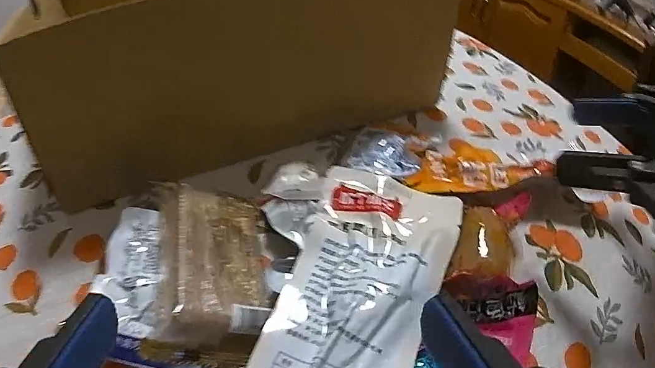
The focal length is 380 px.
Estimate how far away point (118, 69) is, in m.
0.175
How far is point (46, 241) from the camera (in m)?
0.207
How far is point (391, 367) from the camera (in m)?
0.135
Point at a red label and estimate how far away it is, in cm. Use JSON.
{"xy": [345, 198], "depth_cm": 19.4}
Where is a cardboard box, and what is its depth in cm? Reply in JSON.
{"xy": [180, 61], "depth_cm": 18.7}
